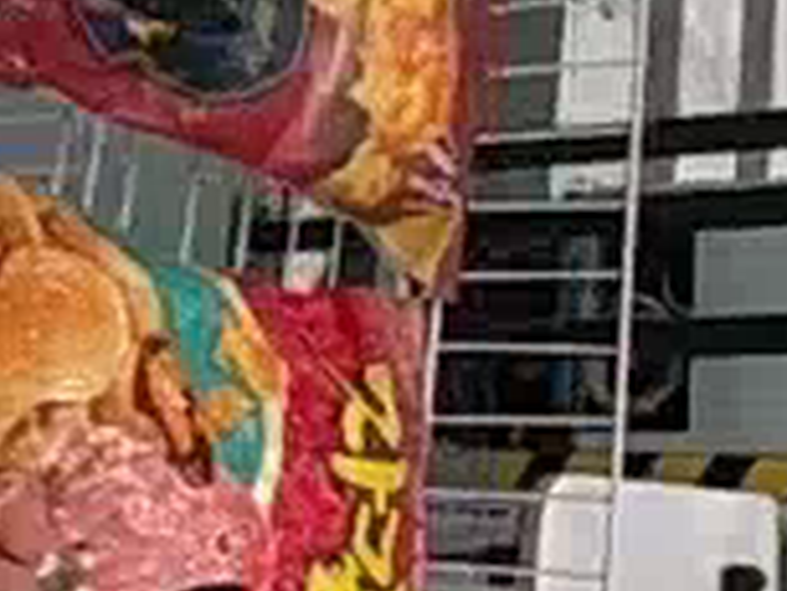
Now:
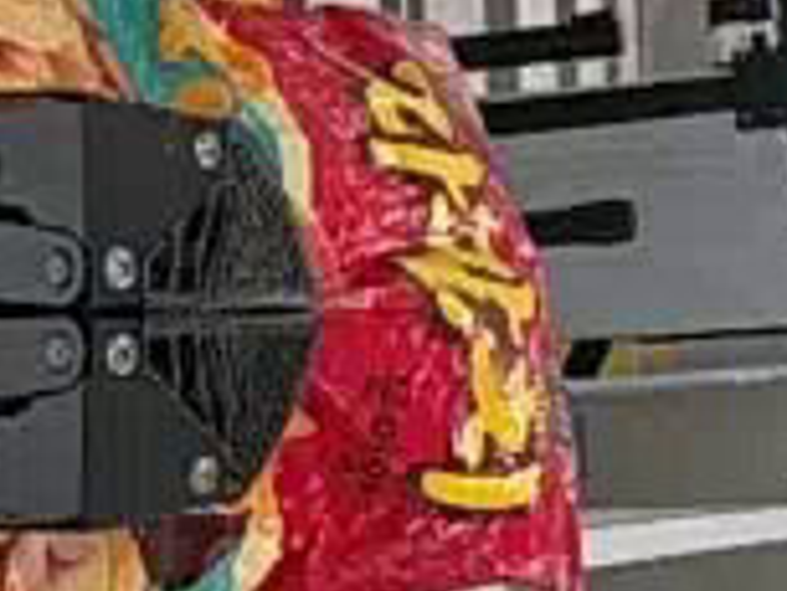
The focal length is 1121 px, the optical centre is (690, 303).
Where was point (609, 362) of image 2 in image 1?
out of view
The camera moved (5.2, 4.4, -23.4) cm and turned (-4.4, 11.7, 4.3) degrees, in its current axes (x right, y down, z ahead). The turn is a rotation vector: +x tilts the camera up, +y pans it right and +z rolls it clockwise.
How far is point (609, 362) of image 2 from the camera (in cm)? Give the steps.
In image 1: out of view, so can't triangulate
Depth by eye: about 230.6 cm
